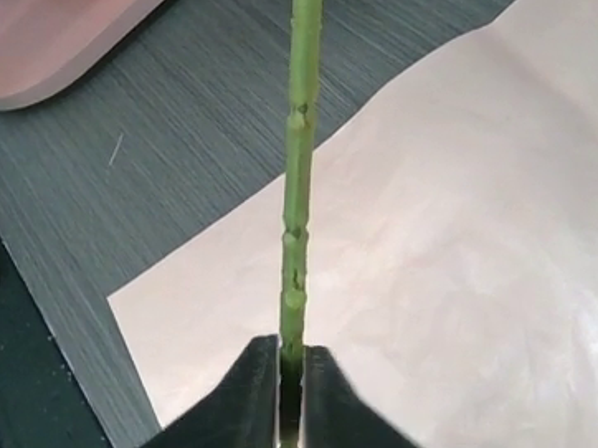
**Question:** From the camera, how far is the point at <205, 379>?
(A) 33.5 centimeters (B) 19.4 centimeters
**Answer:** A

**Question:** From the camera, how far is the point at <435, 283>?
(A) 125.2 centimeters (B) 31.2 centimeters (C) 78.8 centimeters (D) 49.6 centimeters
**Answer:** B

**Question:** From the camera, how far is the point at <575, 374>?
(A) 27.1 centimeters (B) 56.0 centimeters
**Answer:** A

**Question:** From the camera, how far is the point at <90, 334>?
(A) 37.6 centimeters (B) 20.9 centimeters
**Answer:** A

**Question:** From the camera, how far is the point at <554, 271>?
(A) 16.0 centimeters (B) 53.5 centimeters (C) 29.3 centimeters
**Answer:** C

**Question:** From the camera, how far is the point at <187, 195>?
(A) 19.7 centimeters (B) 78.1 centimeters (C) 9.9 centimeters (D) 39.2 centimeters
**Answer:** D

